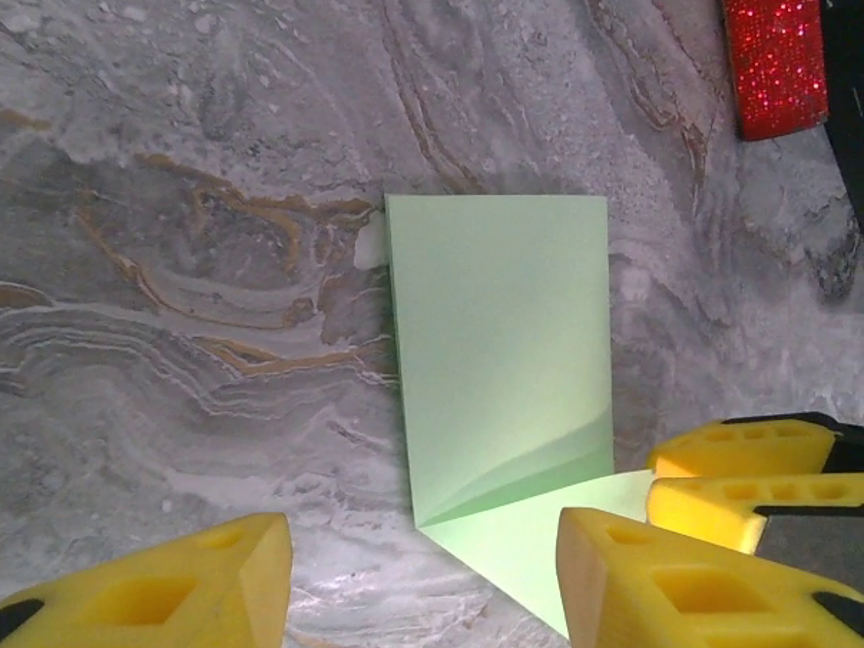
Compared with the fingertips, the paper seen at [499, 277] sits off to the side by 27 mm right.
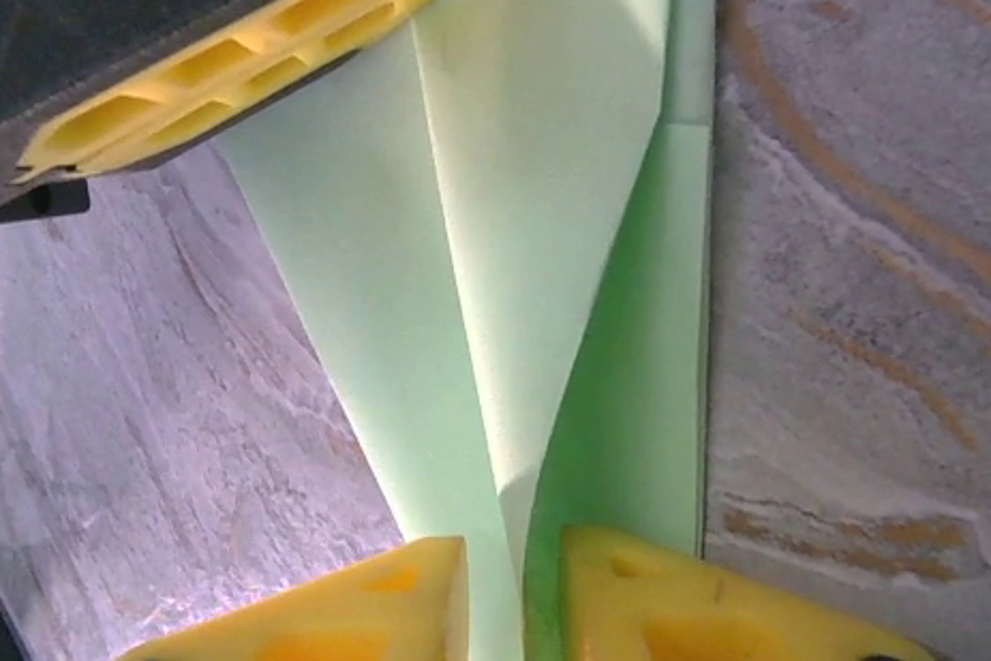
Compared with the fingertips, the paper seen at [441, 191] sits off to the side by 9 mm left.
